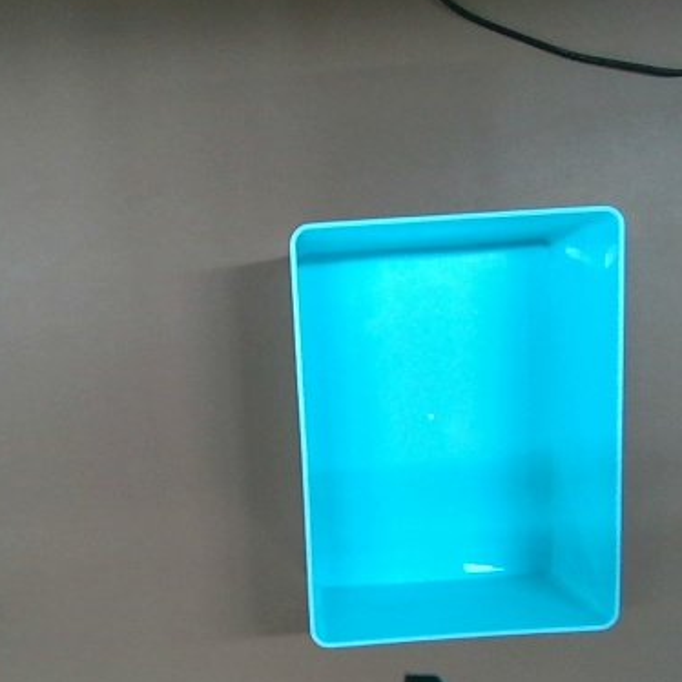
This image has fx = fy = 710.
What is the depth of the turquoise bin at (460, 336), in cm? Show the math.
Actual size ≈ 25.1 cm
Opposite edges: (301, 435), (620, 418)
Size in pixels = sqrt((620 - 301)^2 + (435 - 418)^2) = 319 px
Depth = focal length * actual size / size in pixels = 710 * 25.1 / 319 = 55.9 cm
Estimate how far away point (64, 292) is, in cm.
60.8
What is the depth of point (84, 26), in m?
0.577
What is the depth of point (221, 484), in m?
0.631
